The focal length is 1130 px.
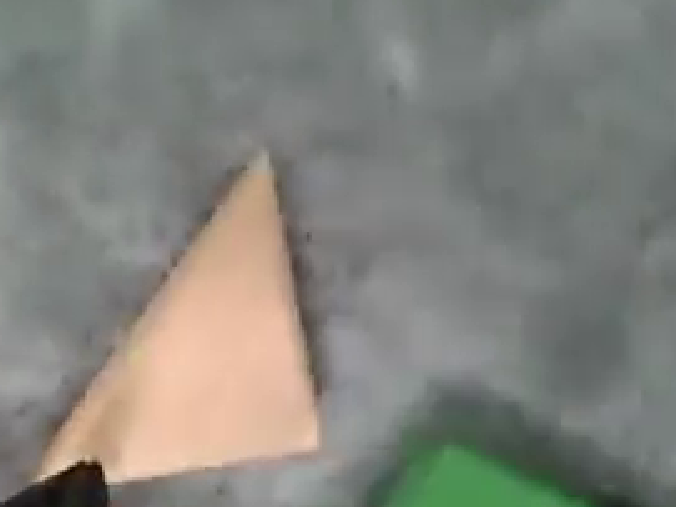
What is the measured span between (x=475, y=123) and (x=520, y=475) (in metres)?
0.041

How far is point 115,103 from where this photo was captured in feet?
0.385

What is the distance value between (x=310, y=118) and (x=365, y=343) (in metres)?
0.027

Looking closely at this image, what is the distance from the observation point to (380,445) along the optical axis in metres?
0.136

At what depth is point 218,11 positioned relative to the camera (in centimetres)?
11.5

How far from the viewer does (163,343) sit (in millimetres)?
124

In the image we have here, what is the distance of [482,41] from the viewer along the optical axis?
0.118 m

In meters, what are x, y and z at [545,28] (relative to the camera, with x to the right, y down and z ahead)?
(0.020, -0.022, 0.118)

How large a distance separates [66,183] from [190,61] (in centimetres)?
1.9

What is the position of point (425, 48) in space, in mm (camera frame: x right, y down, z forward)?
(8, -20, 118)

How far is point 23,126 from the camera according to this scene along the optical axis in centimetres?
11.8

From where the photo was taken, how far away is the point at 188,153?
120mm

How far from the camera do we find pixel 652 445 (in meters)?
0.137

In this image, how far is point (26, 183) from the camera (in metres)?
0.120

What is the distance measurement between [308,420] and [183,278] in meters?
0.022

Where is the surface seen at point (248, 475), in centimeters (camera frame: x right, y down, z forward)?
(-1.1, 2.7, 13.6)
